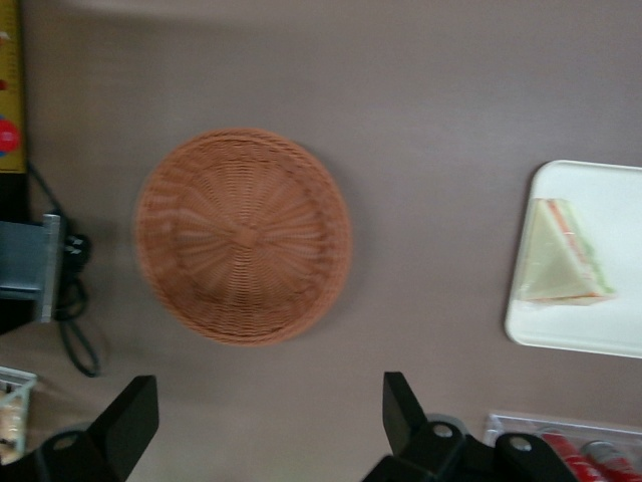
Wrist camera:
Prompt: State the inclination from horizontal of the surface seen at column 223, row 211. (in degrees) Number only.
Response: 2

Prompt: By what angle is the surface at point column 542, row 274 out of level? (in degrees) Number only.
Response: 1

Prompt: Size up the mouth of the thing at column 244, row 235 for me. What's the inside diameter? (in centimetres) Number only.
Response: 27.6

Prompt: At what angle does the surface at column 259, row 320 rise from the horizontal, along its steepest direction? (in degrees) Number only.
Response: 48

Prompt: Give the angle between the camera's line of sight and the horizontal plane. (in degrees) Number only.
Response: 80

